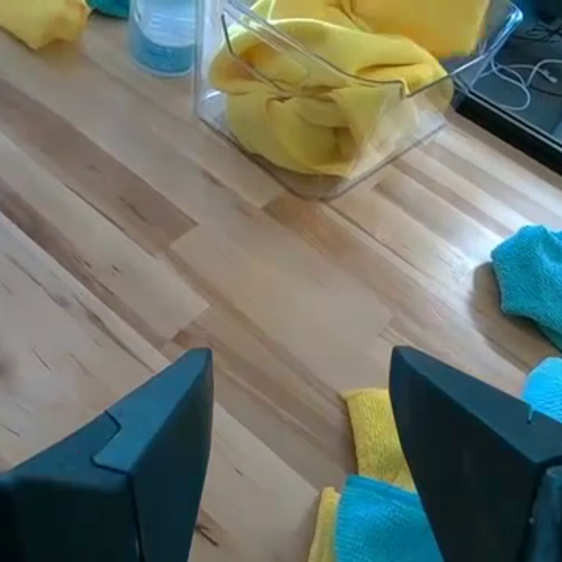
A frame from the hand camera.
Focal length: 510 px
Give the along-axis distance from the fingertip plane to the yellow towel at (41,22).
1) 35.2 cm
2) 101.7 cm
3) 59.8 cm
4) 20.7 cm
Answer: 1) 35.2 cm
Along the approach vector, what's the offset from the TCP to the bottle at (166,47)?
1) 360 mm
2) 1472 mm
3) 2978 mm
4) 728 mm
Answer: 1) 360 mm
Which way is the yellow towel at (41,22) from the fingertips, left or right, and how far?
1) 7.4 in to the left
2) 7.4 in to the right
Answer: 1) 7.4 in to the left
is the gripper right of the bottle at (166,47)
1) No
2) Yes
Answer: 2) Yes
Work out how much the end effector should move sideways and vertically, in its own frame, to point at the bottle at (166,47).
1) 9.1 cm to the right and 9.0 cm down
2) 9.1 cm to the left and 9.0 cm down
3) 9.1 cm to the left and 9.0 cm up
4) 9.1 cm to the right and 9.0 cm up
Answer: 3) 9.1 cm to the left and 9.0 cm up
